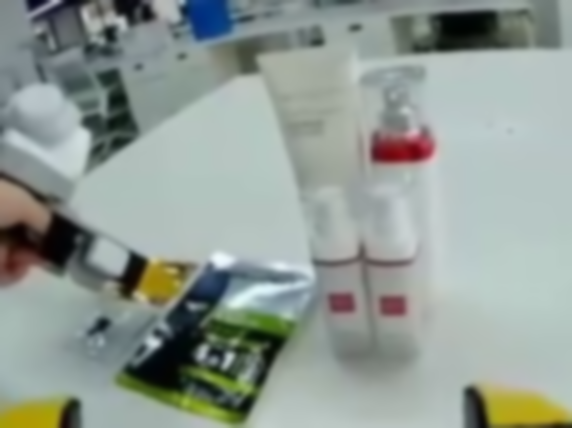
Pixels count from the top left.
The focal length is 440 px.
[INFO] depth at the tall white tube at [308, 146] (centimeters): 26.3
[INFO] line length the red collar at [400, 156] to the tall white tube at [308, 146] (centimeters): 5.6
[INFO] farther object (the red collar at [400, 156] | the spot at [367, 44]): spot at [367, 44]
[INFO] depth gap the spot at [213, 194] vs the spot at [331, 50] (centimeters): 31.1
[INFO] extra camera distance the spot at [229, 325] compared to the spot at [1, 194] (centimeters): 8.9
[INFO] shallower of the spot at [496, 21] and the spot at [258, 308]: spot at [258, 308]
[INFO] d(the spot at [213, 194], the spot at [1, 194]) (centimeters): 32.6
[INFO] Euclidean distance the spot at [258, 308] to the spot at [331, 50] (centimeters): 20.0
